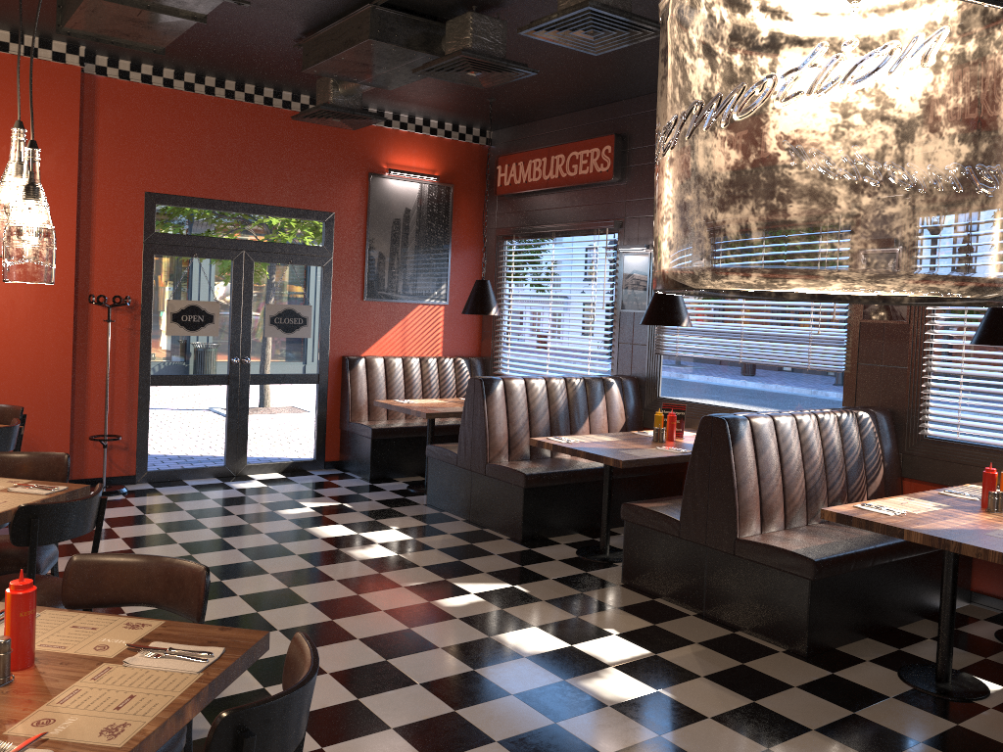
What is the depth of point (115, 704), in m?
1.96
